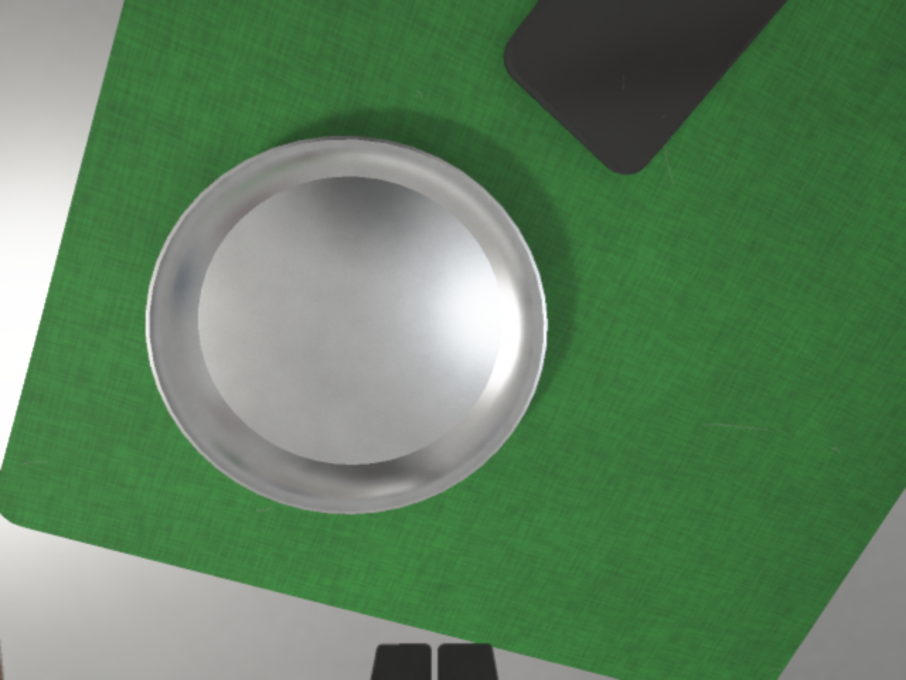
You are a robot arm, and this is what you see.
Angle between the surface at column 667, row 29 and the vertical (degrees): 90
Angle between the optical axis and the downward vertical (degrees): 20
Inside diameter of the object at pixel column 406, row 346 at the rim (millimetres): 151
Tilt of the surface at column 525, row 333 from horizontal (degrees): 40
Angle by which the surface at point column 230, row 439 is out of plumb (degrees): 54
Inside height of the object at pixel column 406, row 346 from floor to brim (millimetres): 15
